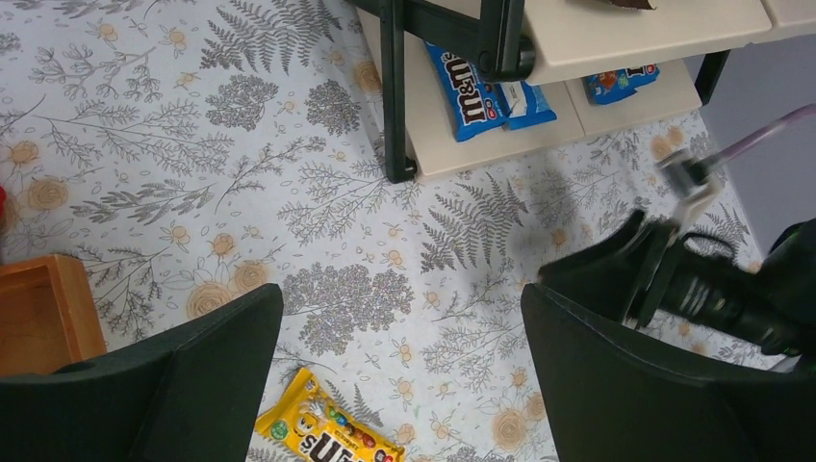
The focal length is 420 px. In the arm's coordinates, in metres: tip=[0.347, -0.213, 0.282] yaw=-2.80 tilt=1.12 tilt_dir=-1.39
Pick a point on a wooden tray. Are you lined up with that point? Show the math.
Wooden tray: at (49, 321)
Spot straight below the gripper: (314, 313)
Error right in the image ~ -0.207 m
Error up in the image ~ -0.011 m
Image right, in the arm's axes = (cos(yaw), sin(yaw)) = (cos(-2.80), sin(-2.80)) = (-0.942, -0.335)
Image up, in the arm's axes = (-sin(yaw), cos(yaw)) = (0.335, -0.942)
Move = error right * image right + error up * image up = -0.207 * (-0.942, -0.335) + (-0.011) * (0.335, -0.942) = (0.191, 0.080) m
Goal = tip + move = (0.347, -0.213) + (0.191, 0.080) = (0.538, -0.133) m
Distance to move = sqrt(0.191**2 + 0.080**2) = 0.207 m
Lined up (within 0.02 m)? 0.207 >= 0.02, so no
